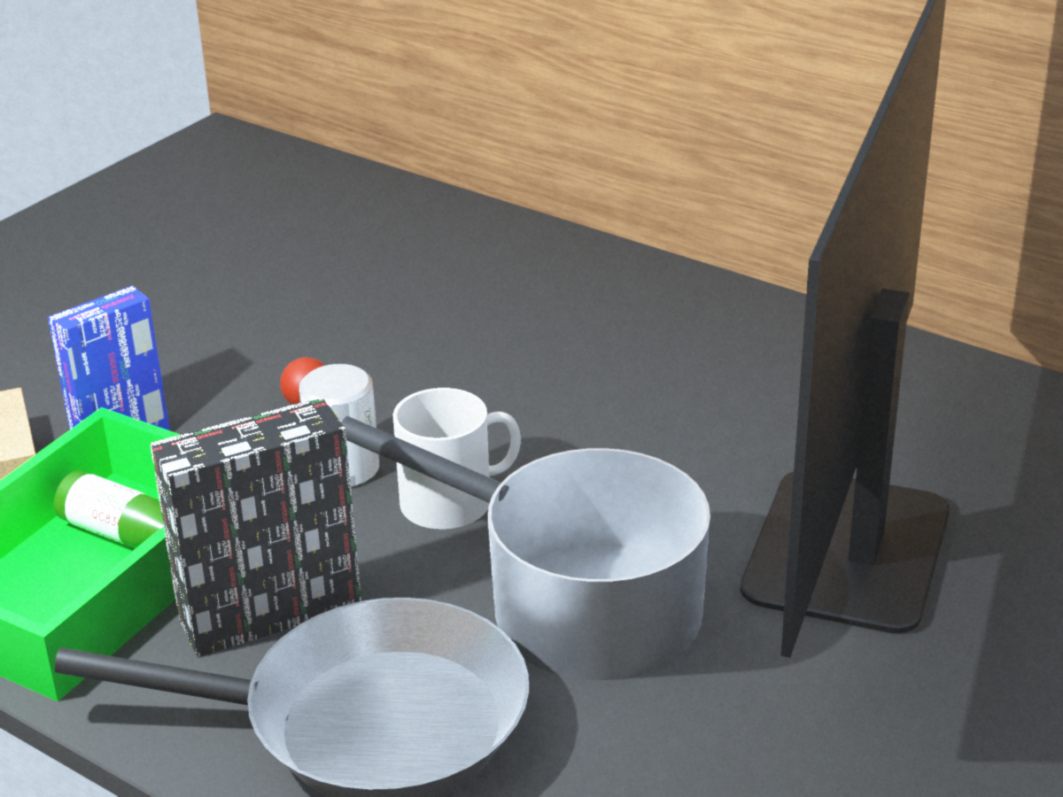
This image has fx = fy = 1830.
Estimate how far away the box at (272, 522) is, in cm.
162.7
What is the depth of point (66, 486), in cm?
180.4
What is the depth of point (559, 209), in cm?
236.4
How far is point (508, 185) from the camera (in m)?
2.40
